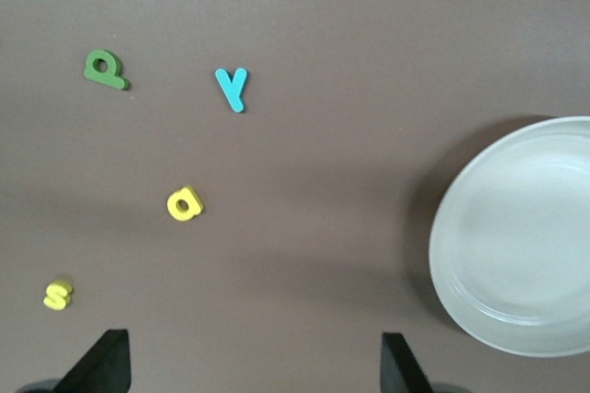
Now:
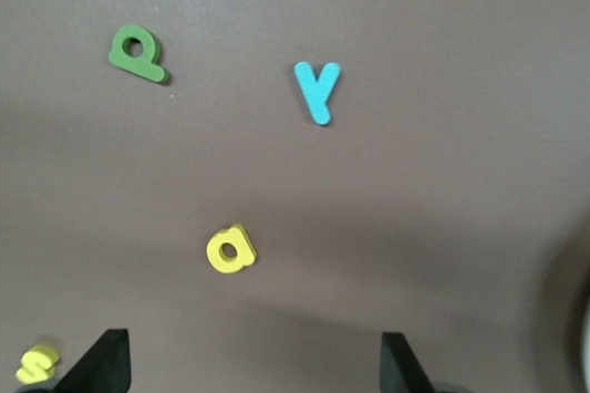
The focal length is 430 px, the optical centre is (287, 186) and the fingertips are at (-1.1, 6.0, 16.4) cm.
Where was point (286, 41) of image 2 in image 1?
[208, 54]
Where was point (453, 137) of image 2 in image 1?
[333, 115]
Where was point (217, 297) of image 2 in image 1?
[179, 237]
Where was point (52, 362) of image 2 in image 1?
[68, 292]
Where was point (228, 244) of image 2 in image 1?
[181, 200]
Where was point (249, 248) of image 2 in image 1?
[197, 202]
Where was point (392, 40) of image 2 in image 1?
[283, 48]
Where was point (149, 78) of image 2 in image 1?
[114, 86]
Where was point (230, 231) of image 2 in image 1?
[182, 191]
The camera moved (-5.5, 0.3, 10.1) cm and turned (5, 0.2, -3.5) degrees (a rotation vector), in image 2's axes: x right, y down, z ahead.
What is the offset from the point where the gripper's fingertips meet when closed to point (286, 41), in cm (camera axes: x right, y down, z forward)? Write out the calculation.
In image 1: (208, 54)
Lens distortion: small
Corrected for the turn = (208, 54) rotated by (-5, -0.2, 3.5) degrees = (215, 90)
Parallax in x = 215 − 286 = -71 px
Pixels from centre = 215 − 287 = -72 px
Depth = (focal length × move right − pixels from centre × move ahead) ÷ parallax = (430 × (-5.5) − (-72) × 10.1) ÷ (-71) = (-2365 − (-727.2)) ÷ (-71) = -1637.8 ÷ (-71) = 23.1 cm
Right of the camera = (x − centre x) × depth ÷ focal length = (286 − 287) × 23.1 ÷ 430 = -0.1 cm
Down from the camera = (y − centre y) × depth ÷ focal length = (41 − 186) × 23.1 ÷ 430 = -7.8 cm
Offset = (right, down, depth) − fingertips = (-0.1, -7.8, 23.1) − (-1.1, 6.0, 16.4) = (1.0, -13.8, 6.7) cm
Between the fingers? no
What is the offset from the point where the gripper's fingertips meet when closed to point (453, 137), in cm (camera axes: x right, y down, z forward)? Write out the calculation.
In image 1: (333, 115)
Lens distortion: small
Corrected for the turn = (333, 115) rotated by (-5, -0.2, 3.5) degrees = (334, 156)
Parallax in x = 334 − 453 = -119 px
Pixels from centre = 334 − 287 = 47 px
Depth = (focal length × move right − pixels from centre × move ahead) ÷ parallax = (430 × (-5.5) − 47 × 10.1) ÷ (-119) = (-2365 − 474.7) ÷ (-119) = -2839.7 ÷ (-119) = 23.9 cm
Right of the camera = (x − centre x) × depth ÷ focal length = (453 − 287) × 23.9 ÷ 430 = 9.2 cm
Down from the camera = (y − centre y) × depth ÷ focal length = (137 − 186) × 23.9 ÷ 430 = -2.7 cm
Offset = (right, down, depth) − fingertips = (9.2, -2.7, 23.9) − (-1.1, 6.0, 16.4) = (10.3, -8.7, 7.5) cm
Between the fingers? no
